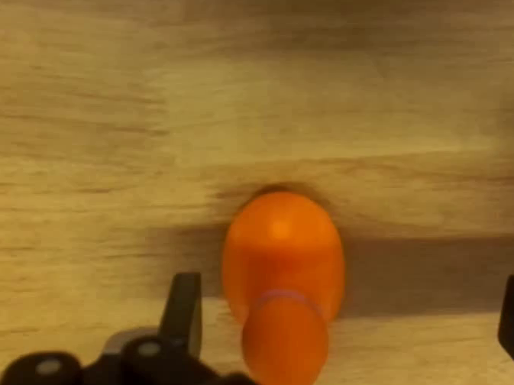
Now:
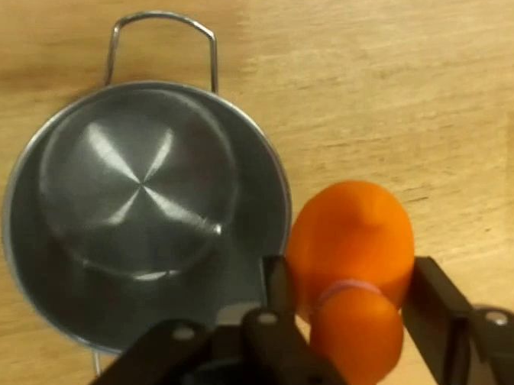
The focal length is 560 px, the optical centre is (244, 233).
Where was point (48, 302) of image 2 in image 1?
moved
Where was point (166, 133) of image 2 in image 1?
out of view
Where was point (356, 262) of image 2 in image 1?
moved
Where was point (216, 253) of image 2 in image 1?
out of view
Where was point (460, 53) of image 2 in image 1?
out of view
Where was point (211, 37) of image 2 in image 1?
out of view
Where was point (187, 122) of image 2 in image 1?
out of view
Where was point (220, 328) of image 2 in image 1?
on the gripper
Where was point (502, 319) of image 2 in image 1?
on the gripper
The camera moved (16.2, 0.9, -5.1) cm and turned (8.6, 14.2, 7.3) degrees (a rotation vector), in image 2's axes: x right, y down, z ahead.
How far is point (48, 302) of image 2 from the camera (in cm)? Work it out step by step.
Match in image 1: it moved, so can't triangulate
Estimated depth ≈ 19.6 cm
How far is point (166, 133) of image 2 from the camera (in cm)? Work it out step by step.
Match in image 1: out of view, so can't triangulate
Estimated depth ≈ 22.9 cm
